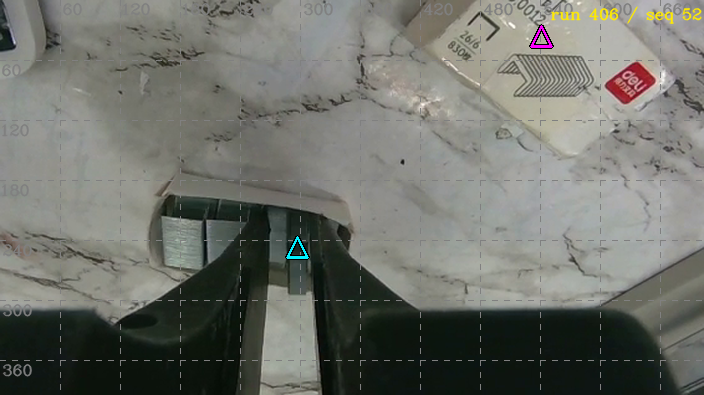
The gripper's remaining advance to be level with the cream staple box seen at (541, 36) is 8 mm.
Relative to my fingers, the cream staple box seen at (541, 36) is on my right.
